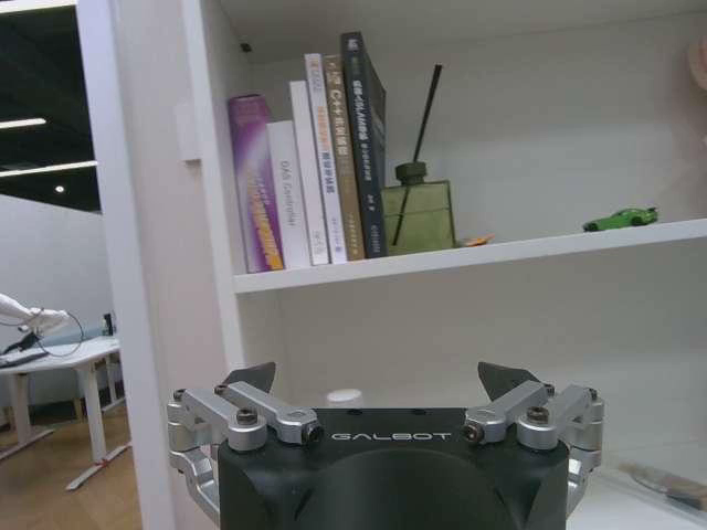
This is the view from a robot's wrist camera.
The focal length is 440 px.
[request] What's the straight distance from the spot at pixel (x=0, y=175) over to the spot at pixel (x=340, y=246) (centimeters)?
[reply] 712.2
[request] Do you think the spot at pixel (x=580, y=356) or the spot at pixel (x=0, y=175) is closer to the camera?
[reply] spot at pixel (x=580, y=356)
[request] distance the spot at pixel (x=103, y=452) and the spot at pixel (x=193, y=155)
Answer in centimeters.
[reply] 284.7
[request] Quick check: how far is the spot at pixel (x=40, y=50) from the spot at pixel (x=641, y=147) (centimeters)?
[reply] 590.7
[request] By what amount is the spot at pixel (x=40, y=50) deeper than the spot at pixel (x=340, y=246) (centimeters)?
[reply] 412.9
